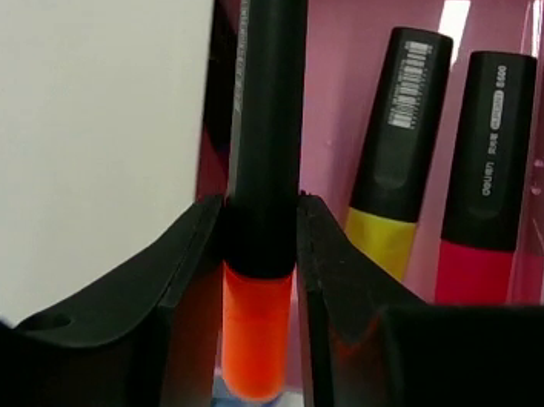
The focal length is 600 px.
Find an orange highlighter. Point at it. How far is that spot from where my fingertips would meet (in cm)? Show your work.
Where the fingertips would meet: at (256, 209), depth ≈ 14.9 cm
Orange highlighter: at (269, 80), depth ≈ 12.9 cm
Forward = object depth - fingertip depth = 12.9 - 14.9 = -2.0 cm
Right of the fingertips ≈ 0.4 cm
Down from the fingertips ≈ -3.0 cm
Total distance = √(forward² + right² + down²) = √((-2.0)² + 0.4² + (-3.0)²) = 3.6 cm
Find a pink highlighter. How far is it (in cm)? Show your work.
Location: (484, 201)
Opposite edges: (451, 174), (524, 185)
Span in the image = √((524 - 451)² + (185 - 174)²) = 74 px
Real span ≈ 2.6 cm
Distance = focal length · real span / span in the image = 600 · 2.6 / 74 = 21.1 cm
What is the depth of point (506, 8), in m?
0.222
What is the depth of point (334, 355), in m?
0.062
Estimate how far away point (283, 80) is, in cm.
13.0
